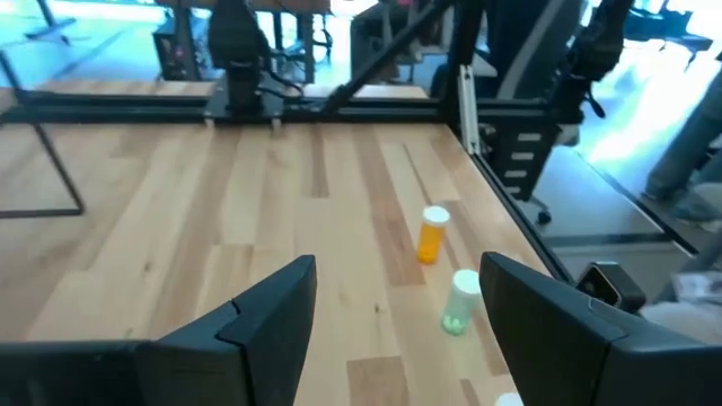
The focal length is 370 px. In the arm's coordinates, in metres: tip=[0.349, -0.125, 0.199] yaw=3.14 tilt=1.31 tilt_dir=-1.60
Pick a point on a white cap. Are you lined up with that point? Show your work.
White cap: at (437, 215)
Going straight down, the gripper lands: below the image
Offset right in the image ≈ 0.077 m
Offset up in the image ≈ 0.218 m
Image right, in the arm's axes = (cos(yaw), sin(yaw)) = (cos(3.14), sin(3.14)) = (-1.000, 0.002)
Image up, in the arm's axes = (-sin(yaw), cos(yaw)) = (-0.002, -1.000)
Move = offset right × image right + offset up × image up = 0.077 × (-1.000, 0.002) + 0.218 × (-0.002, -1.000) = (-0.077, -0.218) m
New position = tip + move = (0.349, -0.125) + (-0.077, -0.218) = (0.272, -0.343) m
Length of the move = √((-0.077)² + (-0.218)²) = 0.231 m
Lined up (within 0.02 m)? 0.231 ≥ 0.02, so no
